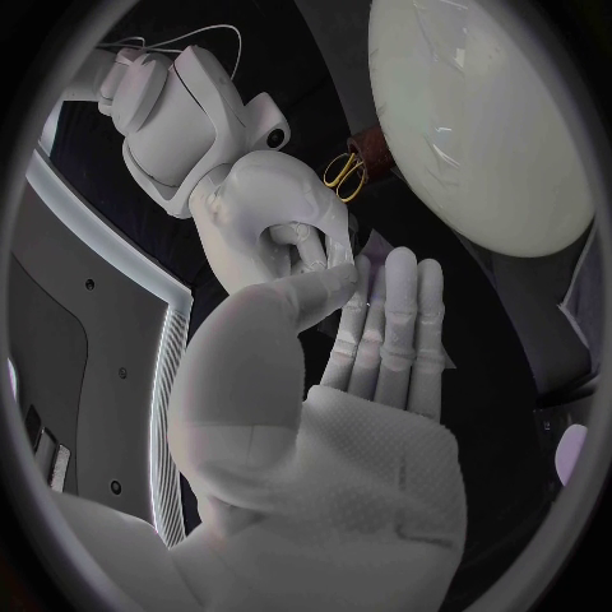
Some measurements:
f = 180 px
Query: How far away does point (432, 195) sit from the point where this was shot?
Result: Roughly 7.0 cm from the viewpoint.
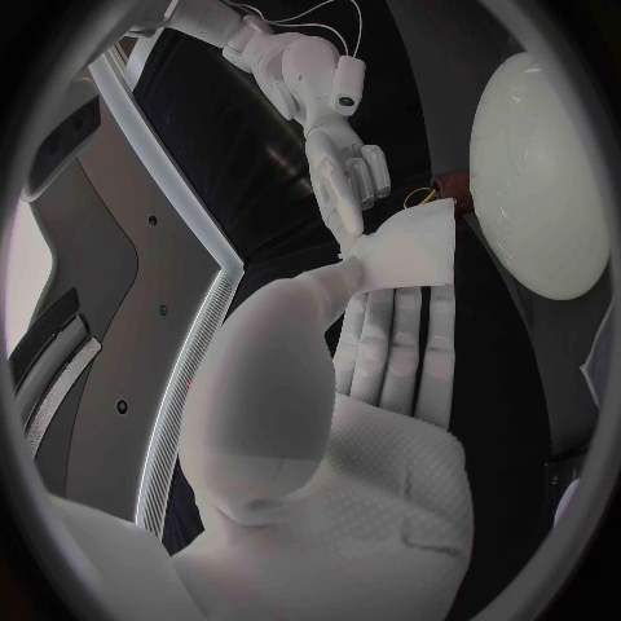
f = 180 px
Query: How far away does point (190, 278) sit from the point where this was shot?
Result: Roughly 118.4 cm from the viewpoint.
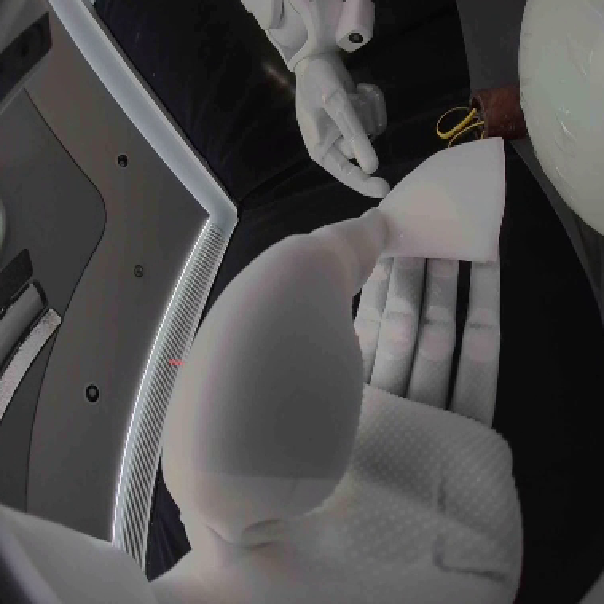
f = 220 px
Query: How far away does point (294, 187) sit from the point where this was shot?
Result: Roughly 131.9 cm from the viewpoint.
